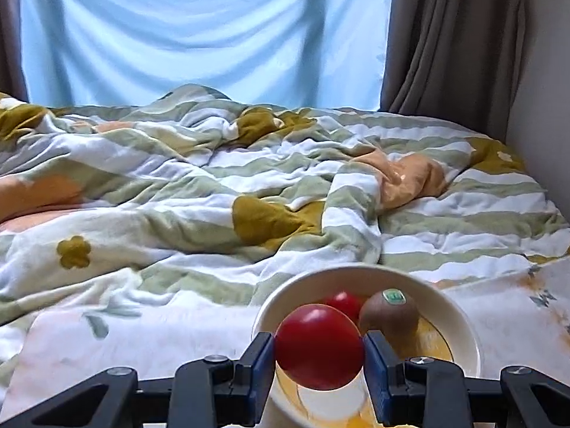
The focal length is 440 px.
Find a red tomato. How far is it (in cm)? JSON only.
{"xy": [318, 346], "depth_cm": 13.7}
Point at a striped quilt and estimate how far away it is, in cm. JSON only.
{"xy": [193, 199], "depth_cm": 79.7}
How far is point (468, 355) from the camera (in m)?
0.356
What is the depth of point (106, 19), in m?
1.198
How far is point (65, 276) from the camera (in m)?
0.642
